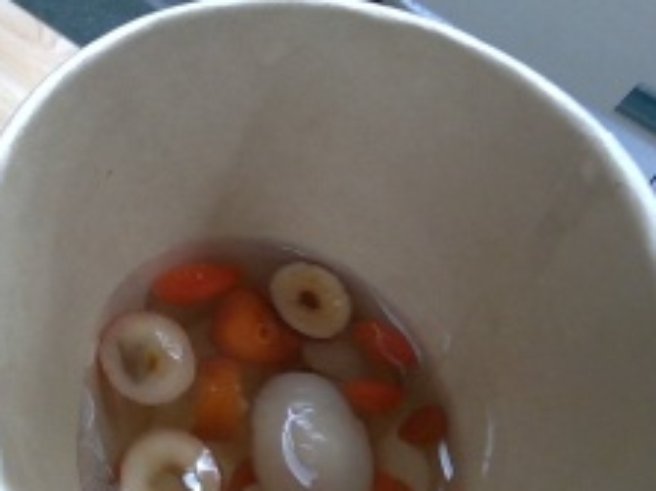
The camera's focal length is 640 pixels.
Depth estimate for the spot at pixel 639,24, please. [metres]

1.225 m

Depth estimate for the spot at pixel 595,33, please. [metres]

1.262 m

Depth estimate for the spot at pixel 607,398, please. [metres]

0.082 m

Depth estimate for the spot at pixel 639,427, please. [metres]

0.074 m

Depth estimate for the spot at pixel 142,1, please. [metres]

1.599 m

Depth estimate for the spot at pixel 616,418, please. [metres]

0.079 m

